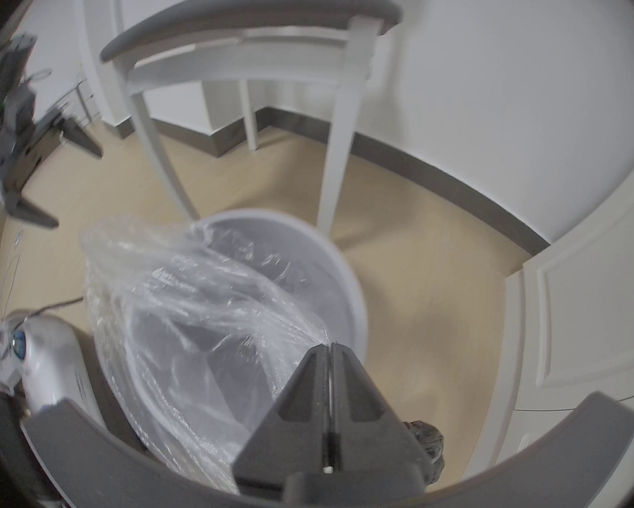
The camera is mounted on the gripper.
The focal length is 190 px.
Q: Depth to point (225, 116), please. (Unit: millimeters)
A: 533 mm
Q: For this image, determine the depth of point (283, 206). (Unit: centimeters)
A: 51.9 cm
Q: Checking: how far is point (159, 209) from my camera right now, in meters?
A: 0.489 m
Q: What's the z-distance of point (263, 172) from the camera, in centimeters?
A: 58.0 cm
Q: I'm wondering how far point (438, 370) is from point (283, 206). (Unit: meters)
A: 0.558 m
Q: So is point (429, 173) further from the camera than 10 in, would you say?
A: yep
